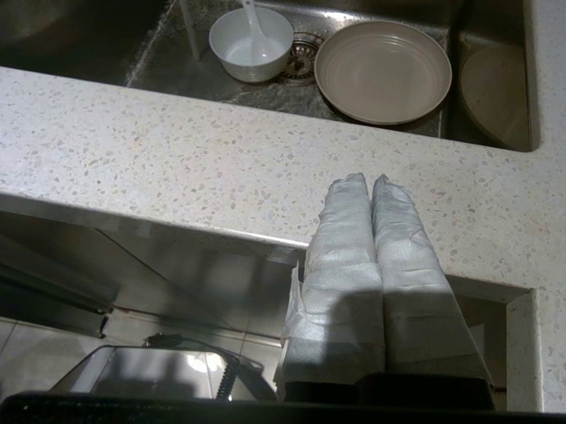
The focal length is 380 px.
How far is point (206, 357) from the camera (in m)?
0.79
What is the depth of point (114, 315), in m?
1.07
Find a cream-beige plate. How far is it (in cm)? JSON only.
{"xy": [382, 63], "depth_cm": 58.5}
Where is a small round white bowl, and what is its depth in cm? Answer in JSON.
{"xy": [230, 30], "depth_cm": 56.7}
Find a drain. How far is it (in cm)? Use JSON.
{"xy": [298, 75], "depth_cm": 58.0}
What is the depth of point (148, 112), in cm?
27.4
